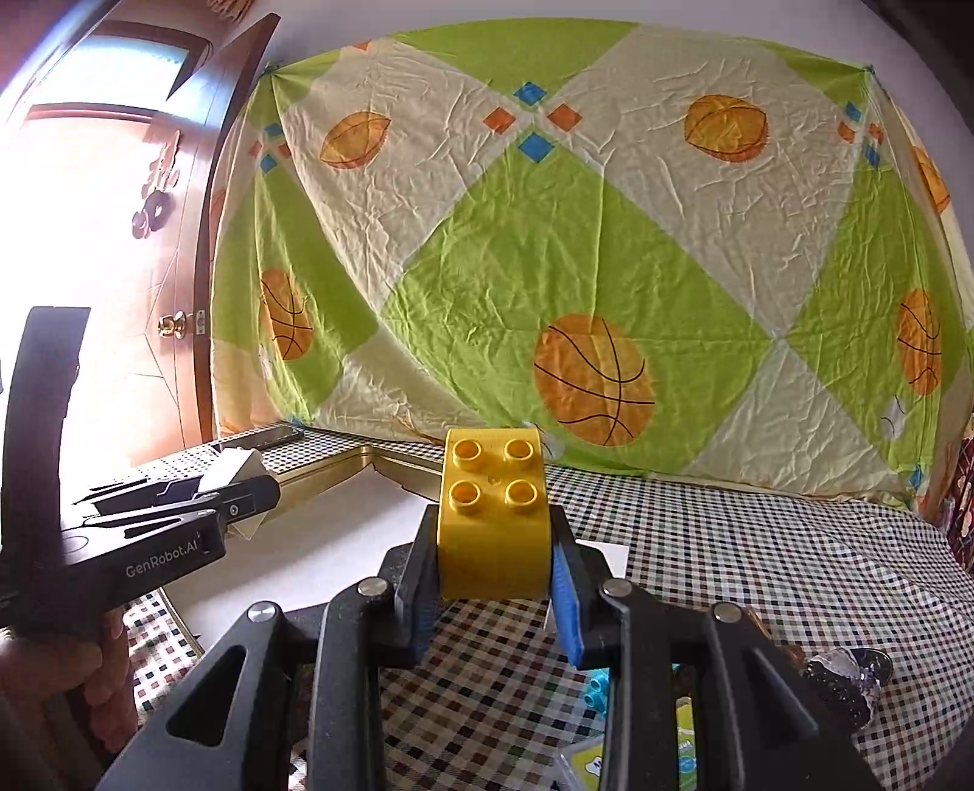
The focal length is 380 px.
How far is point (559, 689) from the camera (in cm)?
17.0
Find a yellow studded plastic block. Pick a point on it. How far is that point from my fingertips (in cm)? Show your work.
Where the fingertips would meet: at (494, 522), depth ≈ 12.9 cm
Yellow studded plastic block: at (495, 526), depth ≈ 9.9 cm
Ahead = object depth - fingertip depth = 9.9 - 12.9 = -3.0 cm
Right of the fingertips ≈ 0.0 cm
Down from the fingertips ≈ -0.8 cm
Total distance = √(ahead² + right² + down²) = √((-3.0)² + 0.0² + (-0.8)²) = 3.1 cm
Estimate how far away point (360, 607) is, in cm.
6.6
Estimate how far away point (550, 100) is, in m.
0.37
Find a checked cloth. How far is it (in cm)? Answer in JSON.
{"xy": [492, 701], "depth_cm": 16.1}
